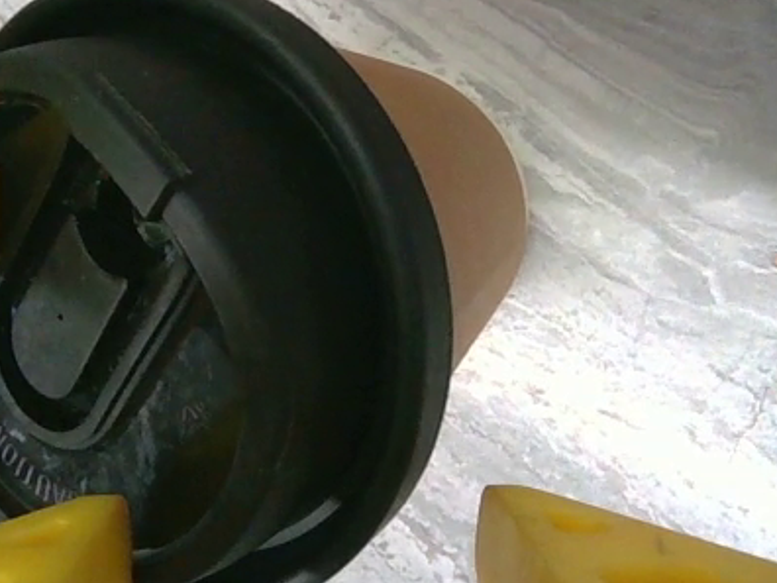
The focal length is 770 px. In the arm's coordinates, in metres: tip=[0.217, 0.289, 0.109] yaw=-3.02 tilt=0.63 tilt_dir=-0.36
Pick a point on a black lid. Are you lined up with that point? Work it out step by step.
Black lid: at (203, 334)
Spot straight below the gripper: (307, 528)
Gap right in the image ≈ -0.006 m
Gap up in the image ≈ 0.027 m
Image right, in the arm's axes = (cos(yaw), sin(yaw)) = (cos(-3.02), sin(-3.02)) = (-0.993, -0.121)
Image up, in the arm's axes = (-sin(yaw), cos(yaw)) = (0.121, -0.993)
Move = gap right · image right + gap up · image up = -0.006 · (-0.993, -0.121) + 0.027 · (0.121, -0.993) = (0.009, -0.026) m
Goal = tip + move = (0.217, 0.289) + (0.009, -0.026) = (0.226, 0.263) m
Distance to move = √(0.009² + (-0.026)²) = 0.028 m
Lined up (within 0.02 m)? 0.028 ≥ 0.02, so no
